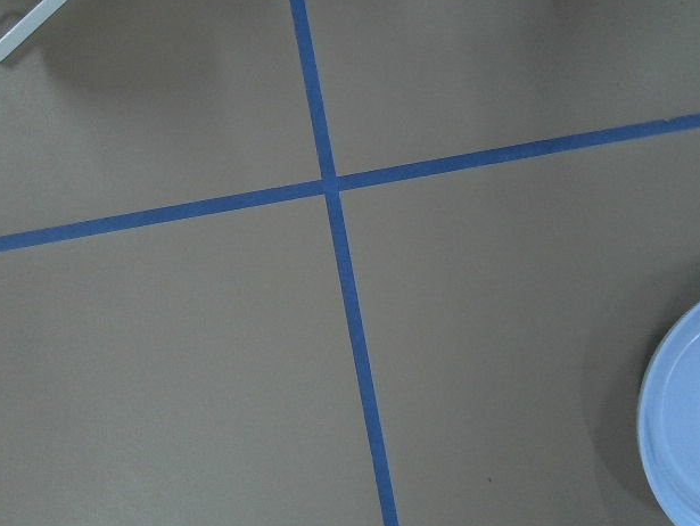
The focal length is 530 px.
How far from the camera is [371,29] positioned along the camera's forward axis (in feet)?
1.172

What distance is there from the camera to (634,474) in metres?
0.368

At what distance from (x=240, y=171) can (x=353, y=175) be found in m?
0.076

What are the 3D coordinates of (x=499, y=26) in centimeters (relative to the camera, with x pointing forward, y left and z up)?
(35.8, -10.1, 16.0)

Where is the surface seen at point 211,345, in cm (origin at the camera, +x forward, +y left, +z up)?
(36.3, 9.5, -5.7)

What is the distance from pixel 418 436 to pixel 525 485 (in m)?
0.083

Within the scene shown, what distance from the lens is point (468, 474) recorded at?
0.366m

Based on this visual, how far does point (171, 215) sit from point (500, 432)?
27.0cm

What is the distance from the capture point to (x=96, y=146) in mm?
358

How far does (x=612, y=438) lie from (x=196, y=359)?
295 millimetres

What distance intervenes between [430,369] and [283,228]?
5.50 inches

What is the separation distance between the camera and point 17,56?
356 millimetres

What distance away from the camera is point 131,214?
360mm

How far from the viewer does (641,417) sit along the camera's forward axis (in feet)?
1.143

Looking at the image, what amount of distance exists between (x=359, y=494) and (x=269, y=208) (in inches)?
8.14

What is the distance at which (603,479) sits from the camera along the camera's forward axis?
0.368m

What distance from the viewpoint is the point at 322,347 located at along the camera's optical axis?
363mm

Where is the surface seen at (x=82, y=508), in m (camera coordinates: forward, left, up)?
(0.365, 0.185, -0.170)
